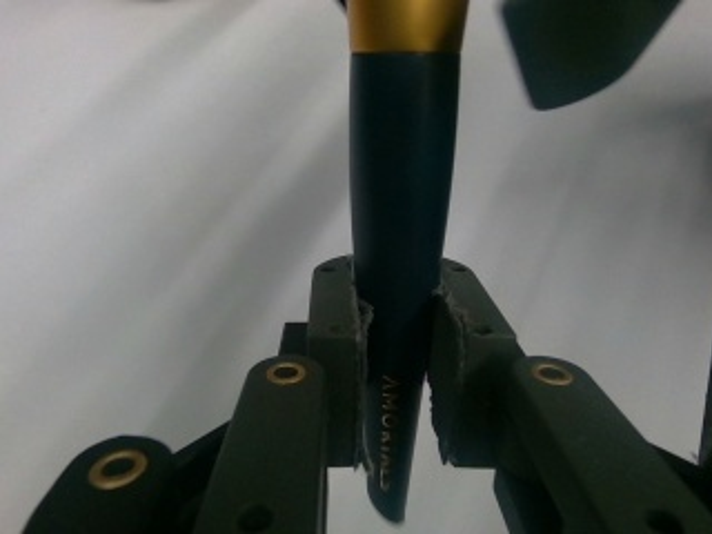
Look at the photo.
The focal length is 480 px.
checking depth order, the spot at 590,154 or the spot at 510,277 nearer the camera?
the spot at 510,277

How far is the spot at 99,38 from where the picture was taken?
~23.7 cm

How much distance separates the camera from the spot at 3,32?
~23.2 cm

Looking at this photo, what's the depth of the spot at 292,85?
~23.7 cm

What distance separates the spot at 699,361 from the camera?
~19.7 cm

Quick one: depth of the spot at 268,501?
~4.9 cm

